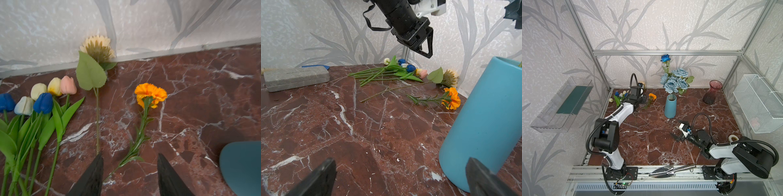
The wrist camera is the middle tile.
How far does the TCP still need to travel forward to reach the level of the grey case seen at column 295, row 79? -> 314 millimetres.
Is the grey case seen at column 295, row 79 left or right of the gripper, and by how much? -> Maybe 307 millimetres left.
